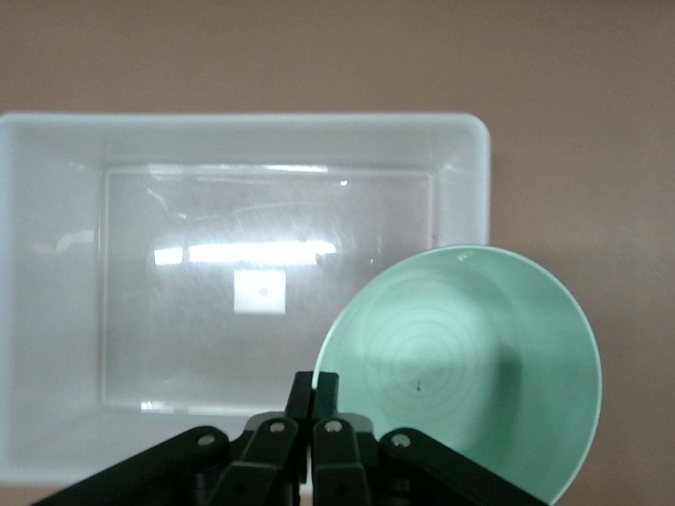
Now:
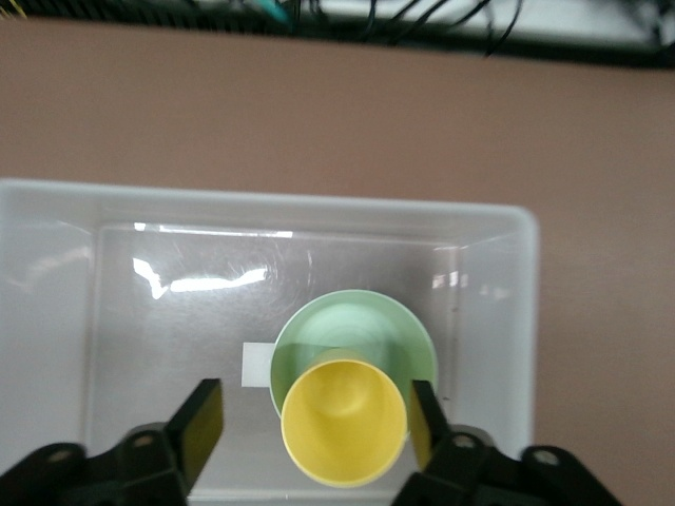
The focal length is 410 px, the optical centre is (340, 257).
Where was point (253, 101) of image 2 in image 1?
[237, 47]
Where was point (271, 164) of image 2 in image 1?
[255, 105]
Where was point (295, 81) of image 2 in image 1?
[275, 25]
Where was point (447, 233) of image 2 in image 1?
[421, 159]
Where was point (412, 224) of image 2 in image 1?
[380, 146]
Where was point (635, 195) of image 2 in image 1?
[624, 117]
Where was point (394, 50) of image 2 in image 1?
out of view
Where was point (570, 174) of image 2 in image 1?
[553, 99]
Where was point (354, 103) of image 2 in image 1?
[332, 42]
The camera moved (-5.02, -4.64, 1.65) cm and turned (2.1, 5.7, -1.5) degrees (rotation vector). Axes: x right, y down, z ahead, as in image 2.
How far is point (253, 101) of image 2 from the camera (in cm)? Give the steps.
Match in image 1: (237, 47)
Lens distortion: small
Without the rotation = (237, 47) rotated by (-2.1, -5.7, 1.5) degrees = (200, 57)
Shift in x = 200 − 253 = -53 px
Pixels from centre = 200 − 340 = -140 px
Depth = (focal length × move right − pixels from centre × move ahead) / shift = (410 × (-5.02) − (-140) × 1.65) / (-53) = (-2058.2 − (-231)) / (-53) = -1827.2 / (-53) = 34.5 cm
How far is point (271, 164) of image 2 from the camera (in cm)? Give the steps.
Match in image 1: (255, 105)
Lens distortion: small
Without the rotation = (255, 105) rotated by (-2.1, -5.7, 1.5) degrees = (217, 116)
Shift in x = 217 − 271 = -54 px
Pixels from centre = 217 − 340 = -123 px
Depth = (focal length × move right − pixels from centre × move ahead) / shift = (410 × (-5.02) − (-123) × 1.65) / (-54) = (-2058.2 − (-202.95)) / (-54) = -1855.25 / (-54) = 34.4 cm
